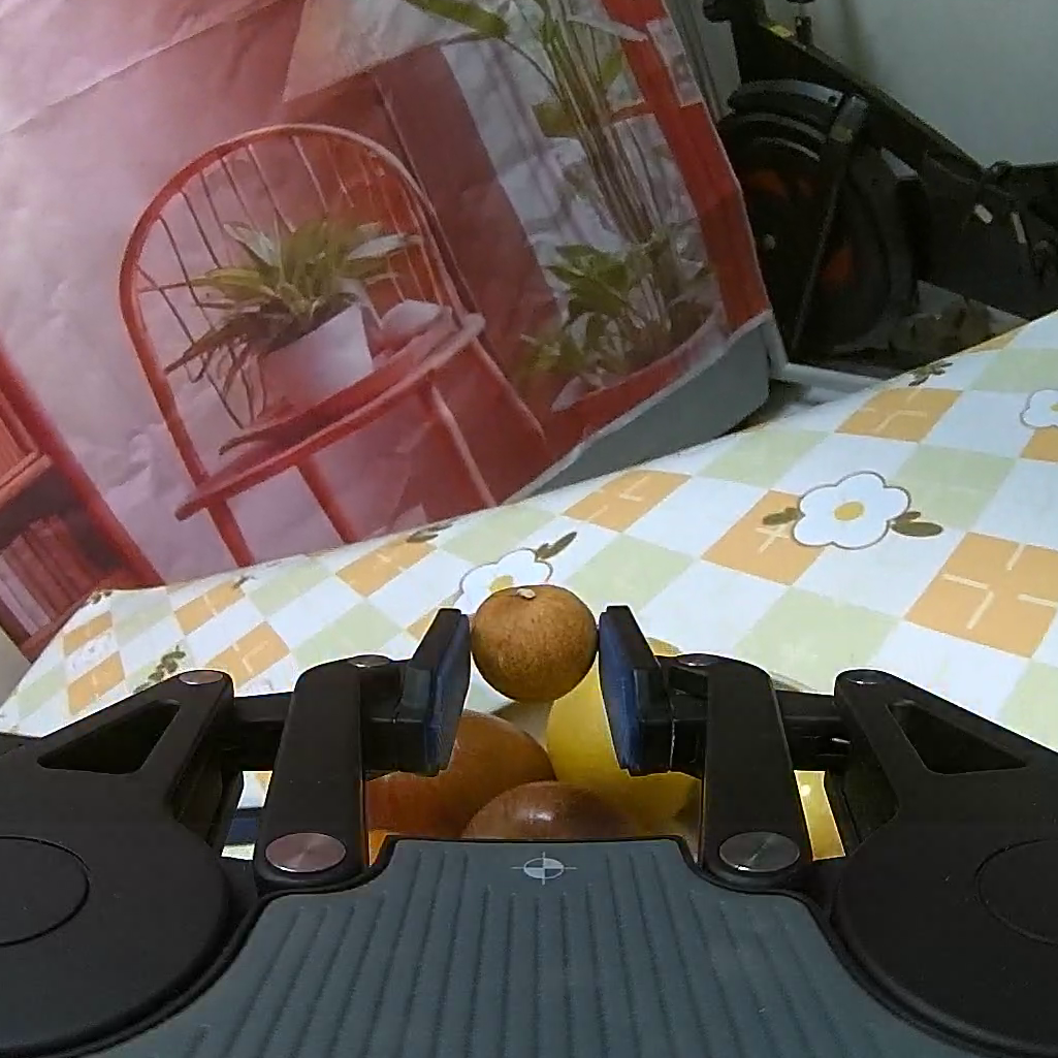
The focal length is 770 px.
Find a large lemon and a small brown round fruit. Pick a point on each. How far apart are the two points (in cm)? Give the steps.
Large lemon: pixel (578, 733), depth ≈ 21.3 cm
Small brown round fruit: pixel (532, 635), depth ≈ 13.1 cm
Difference in the image plane ≈ 5.2 cm
Depth difference = 21.3 − 13.1 = 8.2 cm
Total distance = √(difference in the image plane² + depth difference²) = √(5.2² + 8.2²) = 9.7 cm
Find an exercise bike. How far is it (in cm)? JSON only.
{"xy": [865, 201], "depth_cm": 107.2}
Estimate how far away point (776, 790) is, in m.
0.066
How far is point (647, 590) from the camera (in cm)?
34.3
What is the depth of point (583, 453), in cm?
111.8
